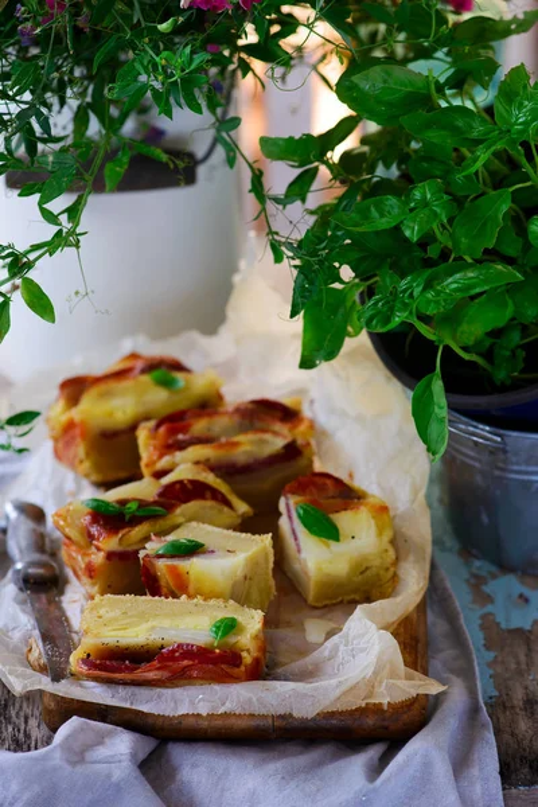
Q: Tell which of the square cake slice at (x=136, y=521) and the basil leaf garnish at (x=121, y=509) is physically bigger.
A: The square cake slice
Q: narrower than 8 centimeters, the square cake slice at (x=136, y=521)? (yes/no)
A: Yes
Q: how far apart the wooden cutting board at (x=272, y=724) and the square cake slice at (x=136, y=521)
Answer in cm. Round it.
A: 14 centimeters
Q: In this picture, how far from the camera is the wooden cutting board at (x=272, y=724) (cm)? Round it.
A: 75 centimeters
